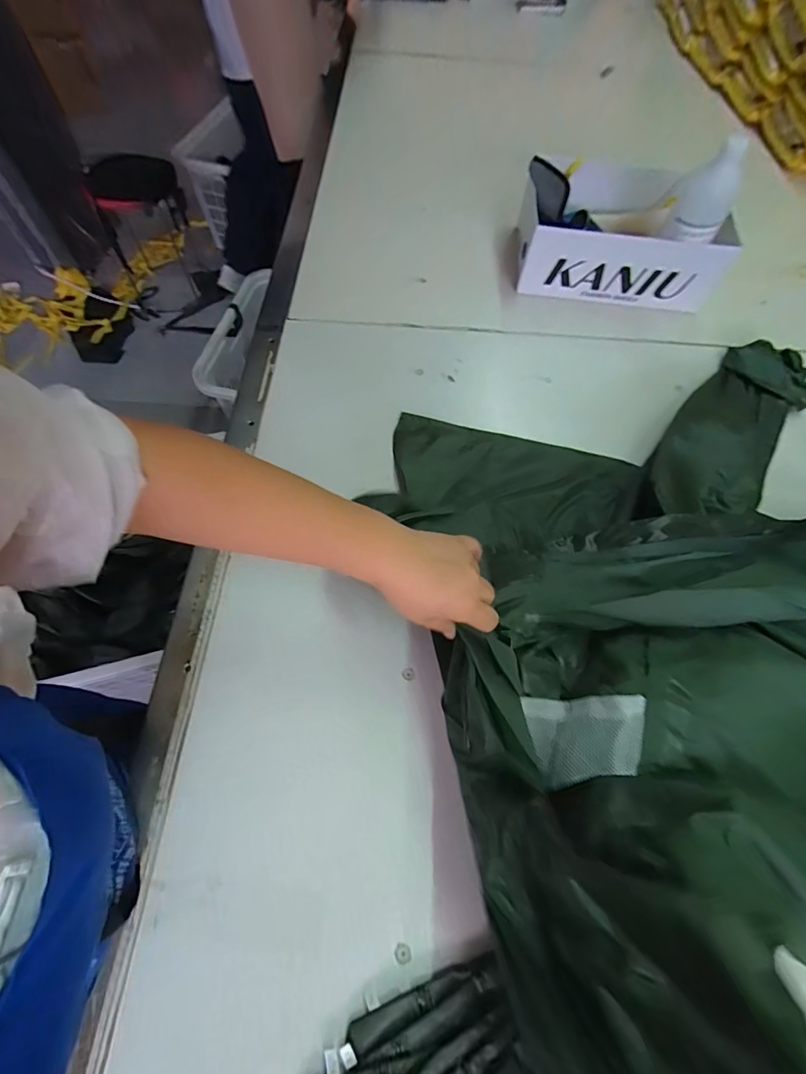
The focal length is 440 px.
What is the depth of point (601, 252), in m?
0.795
